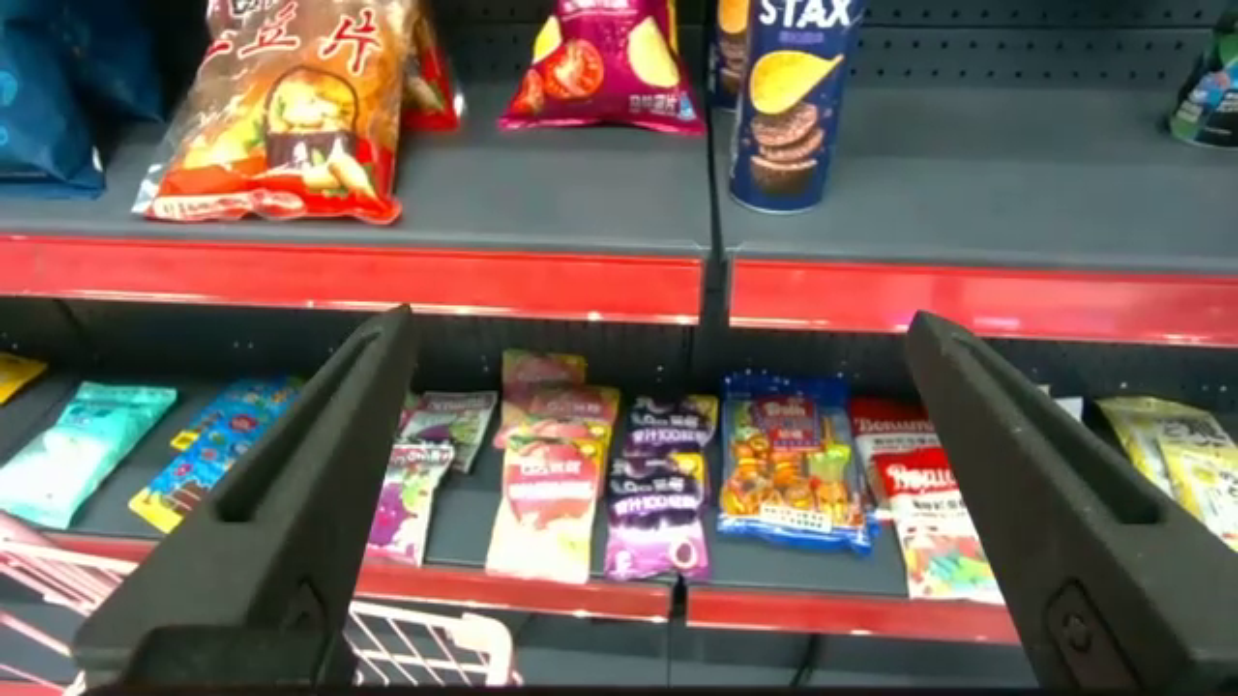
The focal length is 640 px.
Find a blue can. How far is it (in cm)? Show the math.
Location: (794, 39)
Edge pixels: (739, 97), (839, 110)
Apparent size = √((839 − 739)² + (110 − 97)²) = 101 px
Actual size ≈ 6.1 cm
Distance = focal length × actual size / apparent size = 640 × 6.1 / 101 = 38.7 cm
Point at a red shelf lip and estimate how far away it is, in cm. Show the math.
Location: (478, 283)
Edge pixels: (349, 307), (351, 246)
Apparent size = √((351 − 349)² + (307 − 246)²) = 61 px
Actual size ≈ 4.0 cm
Distance = focal length × actual size / apparent size = 640 × 4.0 / 61 = 42.0 cm
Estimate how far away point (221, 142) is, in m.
0.428
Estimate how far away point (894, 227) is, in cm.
40.6
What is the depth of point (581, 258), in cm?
39.4
